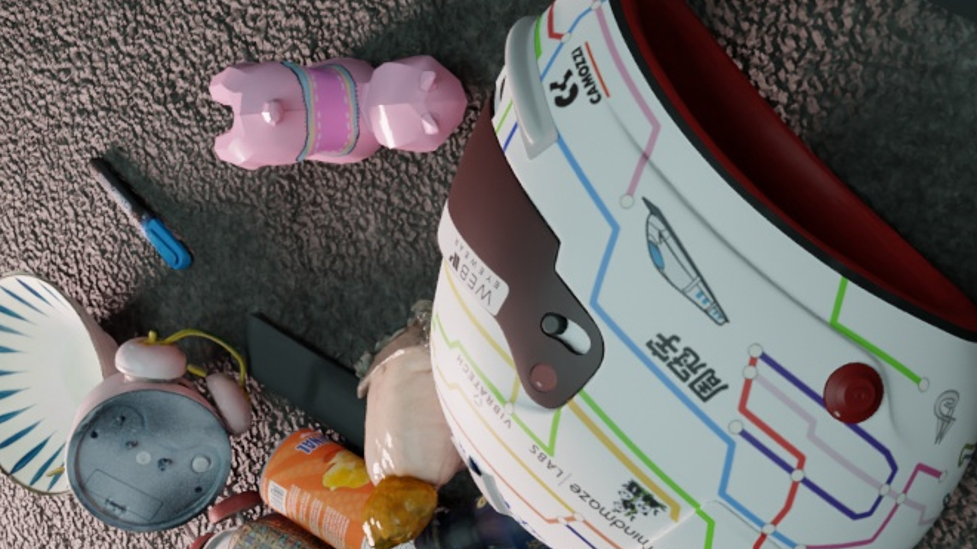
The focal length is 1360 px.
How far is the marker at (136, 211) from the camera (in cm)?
103.3
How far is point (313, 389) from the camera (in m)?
0.953
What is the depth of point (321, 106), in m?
0.816
